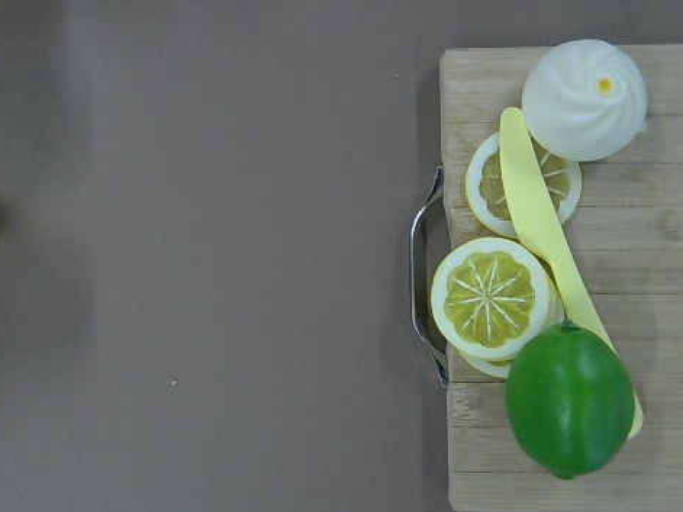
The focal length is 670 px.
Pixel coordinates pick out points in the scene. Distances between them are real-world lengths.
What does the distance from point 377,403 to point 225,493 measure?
0.095m

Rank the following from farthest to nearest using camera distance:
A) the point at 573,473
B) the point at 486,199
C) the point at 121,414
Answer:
the point at 121,414
the point at 486,199
the point at 573,473

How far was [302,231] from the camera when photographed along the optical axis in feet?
1.217

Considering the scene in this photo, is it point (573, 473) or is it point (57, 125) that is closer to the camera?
point (573, 473)

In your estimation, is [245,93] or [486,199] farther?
[245,93]

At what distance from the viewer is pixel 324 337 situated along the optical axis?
1.208ft

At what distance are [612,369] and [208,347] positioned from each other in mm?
204

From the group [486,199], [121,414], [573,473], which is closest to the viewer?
[573,473]

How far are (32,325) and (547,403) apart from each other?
0.273 m

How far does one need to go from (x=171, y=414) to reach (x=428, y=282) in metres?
0.157

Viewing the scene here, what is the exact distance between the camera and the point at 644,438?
0.347m

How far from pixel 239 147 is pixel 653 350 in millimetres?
243

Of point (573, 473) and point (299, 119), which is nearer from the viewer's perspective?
point (573, 473)

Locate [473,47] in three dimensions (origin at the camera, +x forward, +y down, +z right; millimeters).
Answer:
(372, -116, 73)

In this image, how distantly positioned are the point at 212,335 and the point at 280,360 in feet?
0.130

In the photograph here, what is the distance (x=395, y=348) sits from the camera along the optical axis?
36.7 centimetres

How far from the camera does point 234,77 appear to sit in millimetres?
376

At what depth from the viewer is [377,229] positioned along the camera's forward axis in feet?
1.212

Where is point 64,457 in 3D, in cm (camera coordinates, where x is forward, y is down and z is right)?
(37.0, 11.0, -15.1)

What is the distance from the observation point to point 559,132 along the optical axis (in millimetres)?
325

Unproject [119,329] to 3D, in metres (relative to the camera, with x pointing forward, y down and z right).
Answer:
(0.372, 0.041, -0.122)

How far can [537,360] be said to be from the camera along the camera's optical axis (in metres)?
0.310

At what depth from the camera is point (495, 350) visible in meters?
0.334
